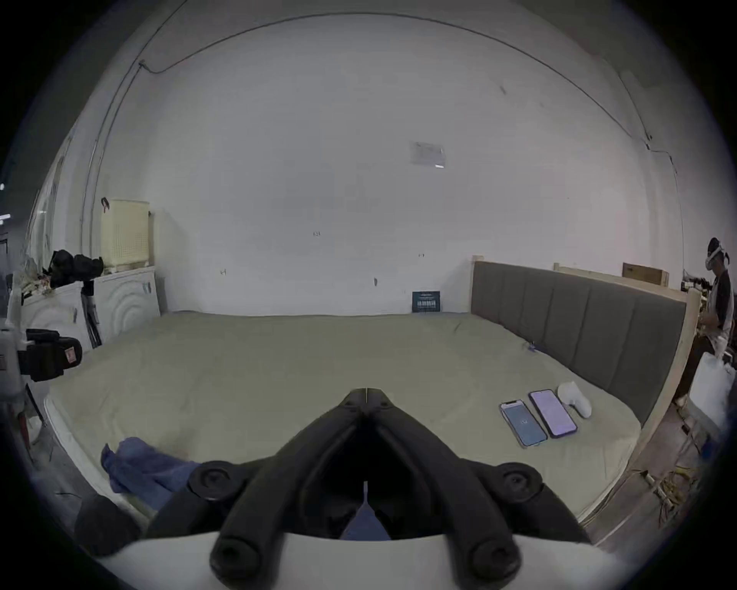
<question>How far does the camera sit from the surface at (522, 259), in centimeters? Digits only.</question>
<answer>125.7</answer>
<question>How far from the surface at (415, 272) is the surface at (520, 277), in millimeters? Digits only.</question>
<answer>611</answer>
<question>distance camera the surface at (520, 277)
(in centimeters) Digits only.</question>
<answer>75.2</answer>
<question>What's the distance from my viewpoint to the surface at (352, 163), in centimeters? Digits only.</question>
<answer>111.3</answer>
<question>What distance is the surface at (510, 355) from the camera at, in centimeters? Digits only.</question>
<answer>61.9</answer>
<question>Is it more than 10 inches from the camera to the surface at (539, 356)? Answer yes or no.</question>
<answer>yes</answer>
